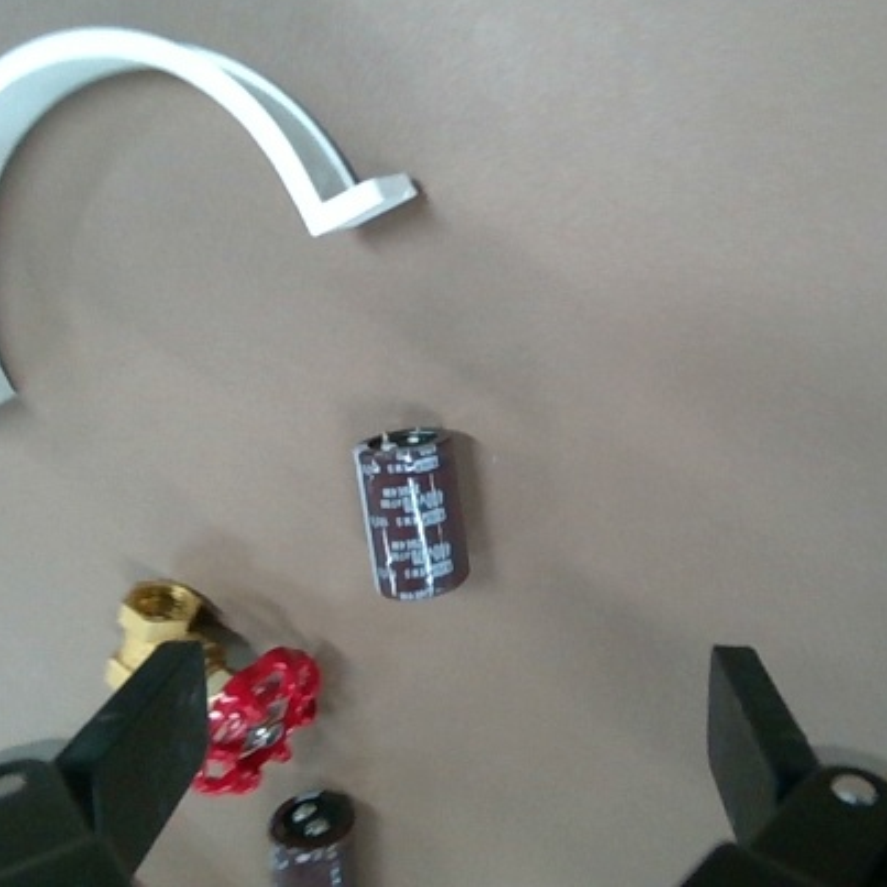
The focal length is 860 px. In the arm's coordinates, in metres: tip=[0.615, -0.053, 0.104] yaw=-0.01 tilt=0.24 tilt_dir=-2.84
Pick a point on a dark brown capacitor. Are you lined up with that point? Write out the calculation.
Dark brown capacitor: at (408, 485)
Going straight down, the gripper lands at: (558, 510)
Offset right in the picture ≈ -0.040 m
Offset up in the picture ≈ 0.014 m
Picture right, in the arm's axes = (cos(yaw), sin(yaw)) = (cos(-0.01), sin(-0.01)) = (1.000, -0.010)
Picture up, in the arm's axes = (-sin(yaw), cos(yaw)) = (0.010, 1.000)
Move = offset right × picture right + offset up × picture up = -0.040 × (1.000, -0.010) + 0.014 × (0.010, 1.000) = (-0.040, 0.014) m
Target = tip + move = (0.615, -0.053) + (-0.040, 0.014) = (0.575, -0.039) m
Distance to move = √((-0.040)² + 0.014²) = 0.042 m
Lined up (within 0.02 m)? 0.042 ≥ 0.02, so no
